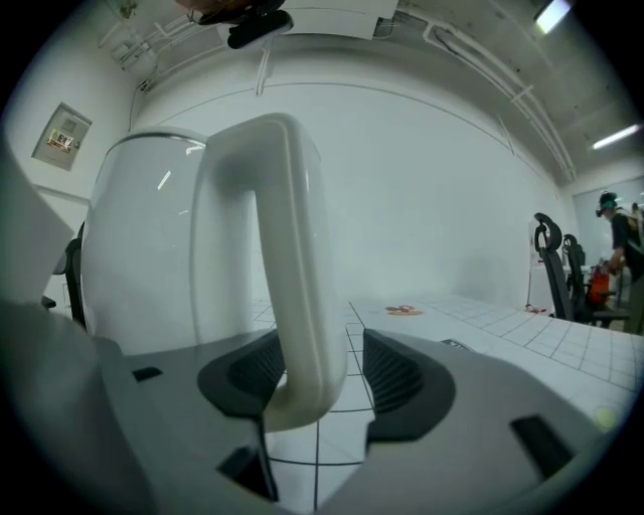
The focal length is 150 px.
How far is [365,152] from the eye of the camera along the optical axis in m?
0.669

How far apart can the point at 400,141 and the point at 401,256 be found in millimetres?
656

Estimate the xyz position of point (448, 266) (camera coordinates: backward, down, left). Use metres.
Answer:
(-0.675, 0.057, -0.676)

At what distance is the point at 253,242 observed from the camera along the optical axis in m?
0.629

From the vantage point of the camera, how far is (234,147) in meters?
0.061

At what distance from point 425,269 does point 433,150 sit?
0.726m

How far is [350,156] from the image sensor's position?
66.5 centimetres

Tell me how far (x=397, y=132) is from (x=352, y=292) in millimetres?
929

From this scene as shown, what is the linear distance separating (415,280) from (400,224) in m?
0.277

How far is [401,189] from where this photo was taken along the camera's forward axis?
672mm

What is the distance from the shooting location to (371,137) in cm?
67.3

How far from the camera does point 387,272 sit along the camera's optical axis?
660 millimetres

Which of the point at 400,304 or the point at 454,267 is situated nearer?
the point at 400,304

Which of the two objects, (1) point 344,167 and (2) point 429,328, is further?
(1) point 344,167

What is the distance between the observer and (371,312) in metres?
0.508

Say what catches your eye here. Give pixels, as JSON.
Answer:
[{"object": "handle", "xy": [291, 271]}]

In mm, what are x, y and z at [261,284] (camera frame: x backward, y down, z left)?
(-626, 125, 265)

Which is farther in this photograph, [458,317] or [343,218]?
[343,218]
